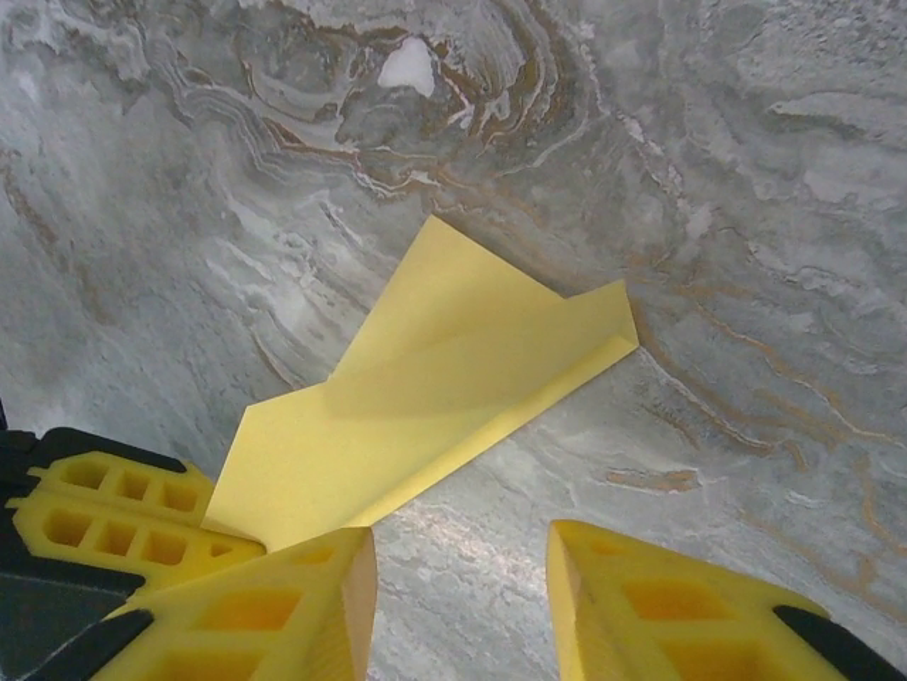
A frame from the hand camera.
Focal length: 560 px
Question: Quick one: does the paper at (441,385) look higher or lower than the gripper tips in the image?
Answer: Higher.

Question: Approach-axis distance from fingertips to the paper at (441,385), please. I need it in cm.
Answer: 5.7 cm.

